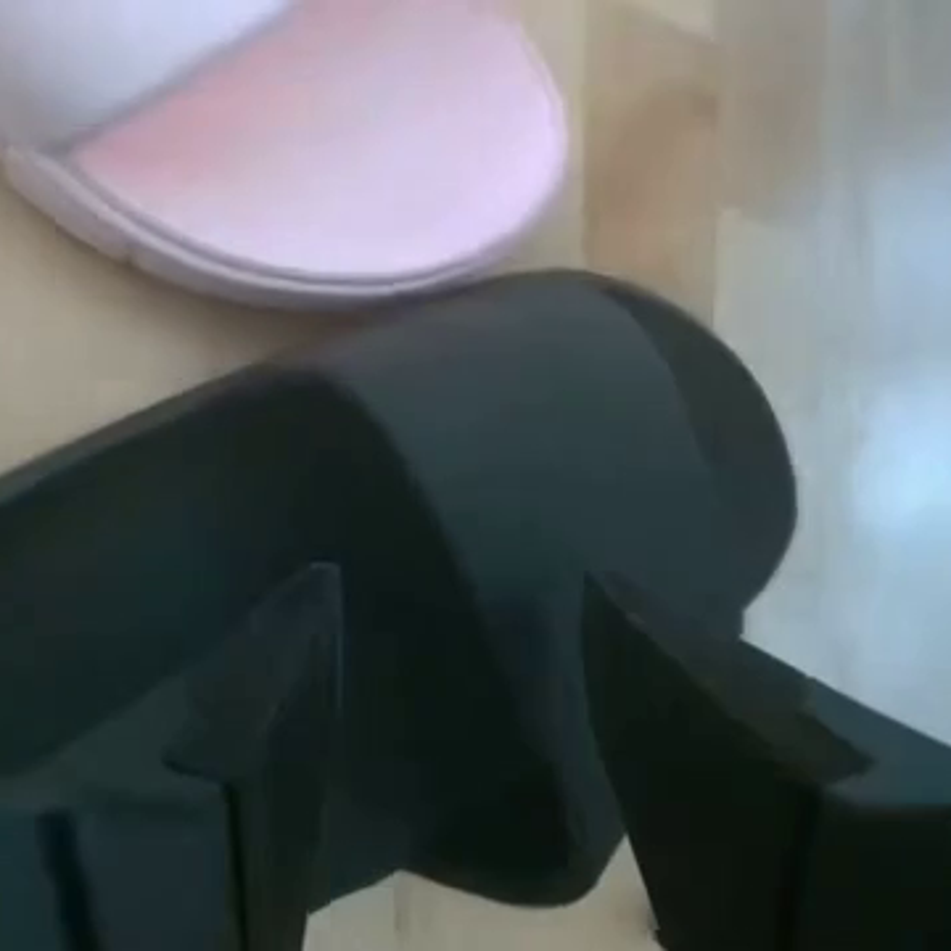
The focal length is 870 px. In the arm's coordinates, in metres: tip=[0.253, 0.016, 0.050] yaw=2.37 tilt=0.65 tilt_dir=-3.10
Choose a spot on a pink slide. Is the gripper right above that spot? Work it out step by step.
Pink slide: pixel (297, 149)
Going straight down, the gripper lands at: (418, 611)
Gap right in the picture: about -0.012 m
Gap up in the picture: about 0.072 m
Picture right, in the arm's axes = (cos(yaw), sin(yaw)) = (cos(2.37), sin(2.37)) = (-0.717, 0.697)
Picture up, in the arm's axes = (-sin(yaw), cos(yaw)) = (-0.697, -0.717)
Move = gap right * picture right + gap up * picture up = -0.012 * (-0.717, 0.697) + 0.072 * (-0.697, -0.717) = (-0.042, -0.060) m
Target = tip + move = (0.253, 0.016) + (-0.042, -0.060) = (0.211, -0.044) m
Distance to move = sqrt((-0.042)^2 + (-0.060)^2) = 0.073 m
Lined up (within 0.02 m)? 0.073 >= 0.02, so no
